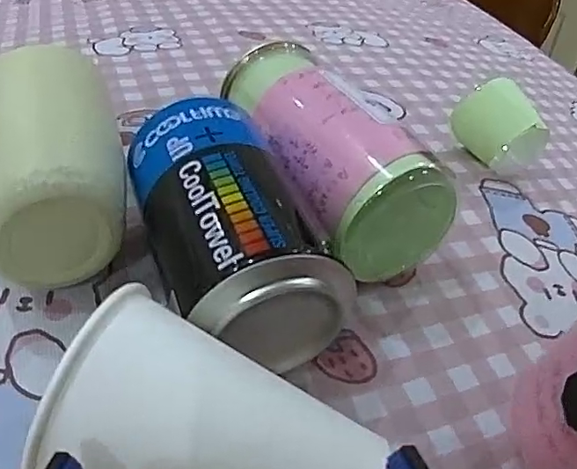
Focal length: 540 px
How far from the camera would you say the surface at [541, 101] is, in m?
Roughly 0.49m from the viewpoint.
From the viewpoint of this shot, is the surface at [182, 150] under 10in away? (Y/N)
Y
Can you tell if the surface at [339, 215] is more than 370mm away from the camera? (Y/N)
N
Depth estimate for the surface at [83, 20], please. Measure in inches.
The surface at [83, 20] sits about 19in away.
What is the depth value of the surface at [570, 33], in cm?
205cm or so.
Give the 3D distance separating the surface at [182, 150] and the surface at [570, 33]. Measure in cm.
Roughly 242cm.
